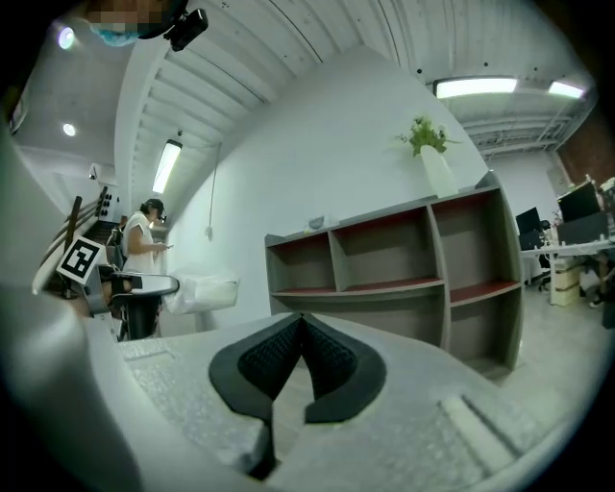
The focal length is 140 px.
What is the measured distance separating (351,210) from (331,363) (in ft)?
1.862

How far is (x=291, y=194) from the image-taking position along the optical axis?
742 millimetres

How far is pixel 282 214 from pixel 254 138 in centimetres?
82.6

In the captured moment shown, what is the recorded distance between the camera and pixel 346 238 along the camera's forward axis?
0.573 meters

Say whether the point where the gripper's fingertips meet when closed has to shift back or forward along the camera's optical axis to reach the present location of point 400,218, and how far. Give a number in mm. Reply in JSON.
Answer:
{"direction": "forward", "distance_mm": 318}

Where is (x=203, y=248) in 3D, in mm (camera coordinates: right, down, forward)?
(-1062, 36, 1291)

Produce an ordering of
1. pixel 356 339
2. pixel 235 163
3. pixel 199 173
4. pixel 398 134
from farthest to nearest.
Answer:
pixel 199 173
pixel 235 163
pixel 398 134
pixel 356 339

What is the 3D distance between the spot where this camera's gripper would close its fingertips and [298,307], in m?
0.600

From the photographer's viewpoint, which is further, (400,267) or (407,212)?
(400,267)

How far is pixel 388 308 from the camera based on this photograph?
0.463 meters

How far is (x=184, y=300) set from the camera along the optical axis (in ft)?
0.605

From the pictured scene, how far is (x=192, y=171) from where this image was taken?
1680 mm

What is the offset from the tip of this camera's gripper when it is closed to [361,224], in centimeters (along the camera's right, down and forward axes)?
(18.1, -11.9, 34.5)

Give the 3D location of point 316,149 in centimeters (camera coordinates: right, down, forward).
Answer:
(4.6, -50.4, 68.6)

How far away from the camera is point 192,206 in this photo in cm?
161.2

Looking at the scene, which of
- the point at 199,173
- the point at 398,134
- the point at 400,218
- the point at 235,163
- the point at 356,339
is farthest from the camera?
the point at 199,173

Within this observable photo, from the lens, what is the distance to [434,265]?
353mm

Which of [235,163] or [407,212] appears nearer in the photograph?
[407,212]

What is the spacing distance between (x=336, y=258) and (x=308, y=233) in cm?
14.2

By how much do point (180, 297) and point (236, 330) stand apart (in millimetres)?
200

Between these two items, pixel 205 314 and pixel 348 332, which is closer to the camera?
pixel 348 332

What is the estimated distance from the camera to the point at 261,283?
2.652 feet

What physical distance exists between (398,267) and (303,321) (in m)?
0.492

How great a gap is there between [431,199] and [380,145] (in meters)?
0.322

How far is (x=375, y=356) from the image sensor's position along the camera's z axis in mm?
53

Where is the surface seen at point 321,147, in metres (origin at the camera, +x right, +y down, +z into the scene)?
(0.070, -0.507, 0.671)

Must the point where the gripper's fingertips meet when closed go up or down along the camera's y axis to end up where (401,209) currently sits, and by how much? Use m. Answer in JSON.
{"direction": "up", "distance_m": 0.156}
